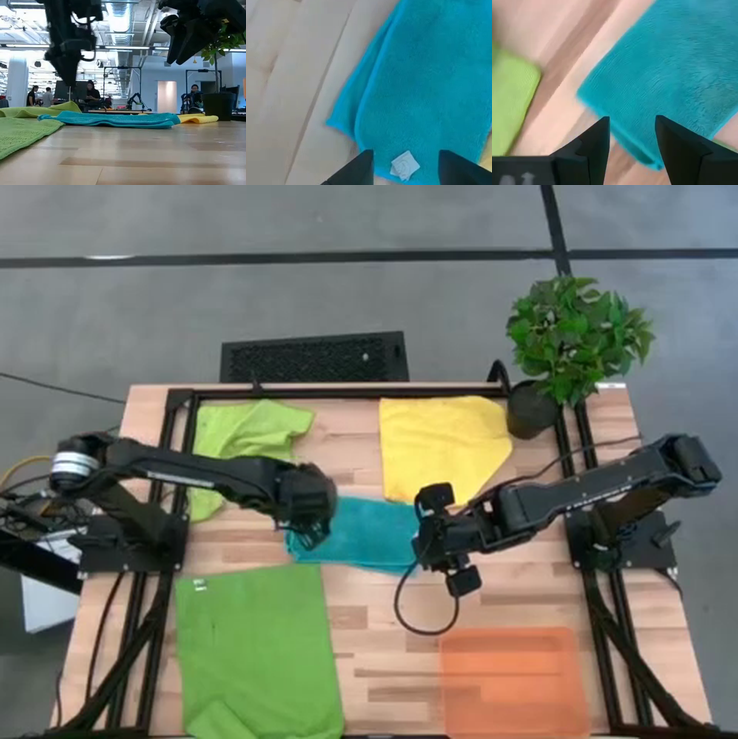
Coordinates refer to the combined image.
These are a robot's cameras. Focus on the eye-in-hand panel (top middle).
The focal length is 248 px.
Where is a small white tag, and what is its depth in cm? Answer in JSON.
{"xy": [403, 165], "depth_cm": 23.4}
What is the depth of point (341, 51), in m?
0.23
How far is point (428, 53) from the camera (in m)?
0.25
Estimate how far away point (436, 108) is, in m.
0.25
